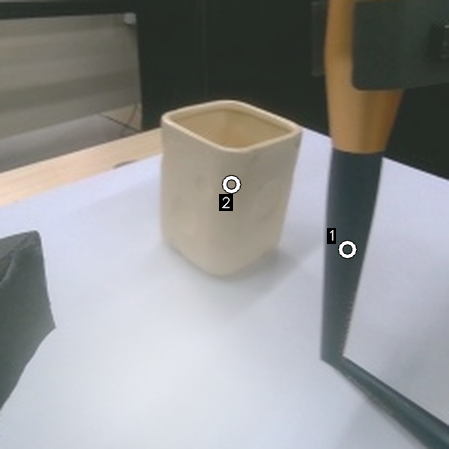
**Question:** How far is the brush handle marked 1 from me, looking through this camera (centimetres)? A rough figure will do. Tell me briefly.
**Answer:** Somewhere near 16 cm.

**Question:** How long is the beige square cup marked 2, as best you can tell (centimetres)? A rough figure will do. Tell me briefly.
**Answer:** It's about 14 cm long.

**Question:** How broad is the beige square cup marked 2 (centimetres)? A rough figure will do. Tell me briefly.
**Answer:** I'd say 10 cm.

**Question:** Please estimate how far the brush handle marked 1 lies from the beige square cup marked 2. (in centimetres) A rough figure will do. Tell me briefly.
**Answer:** Somewhere around 13 cm.

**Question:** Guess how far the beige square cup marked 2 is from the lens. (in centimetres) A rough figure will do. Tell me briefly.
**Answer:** Approximately 28 cm.

